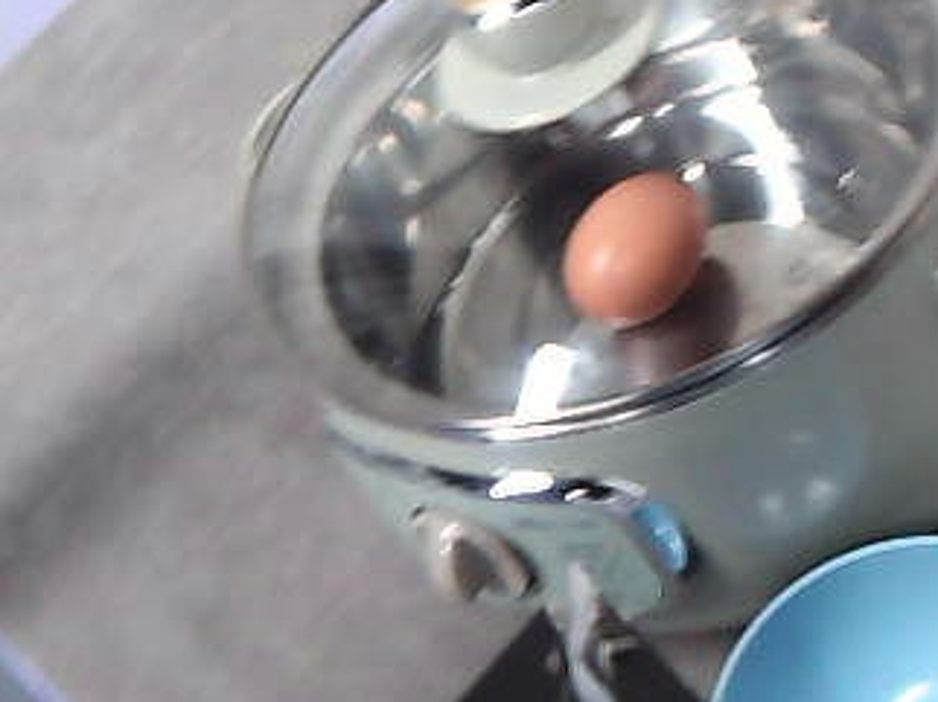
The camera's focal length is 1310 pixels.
<question>Relative to the lid, is the camera's pointing error a rightward one? Return JSON.</question>
<answer>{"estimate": "no"}</answer>
<question>Does the lid lie within pixel columns width / 2 to width? Return JSON.</question>
<answer>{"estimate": "yes"}</answer>
<question>With x growing to the right, is centre_x minus the egg at x=636, y=240's x less than zero? Return JSON.</question>
<answer>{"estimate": "yes"}</answer>
<question>Scrolling through this picture from its lower end, which of the lid or the egg at x=636, y=240 do you come across first? Return JSON.</question>
<answer>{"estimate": "the egg"}</answer>
<question>Sweeping your gaze down the frame from its upper edge, which would you notice first, the egg at x=636, y=240 or the lid? Return JSON.</question>
<answer>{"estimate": "the lid"}</answer>
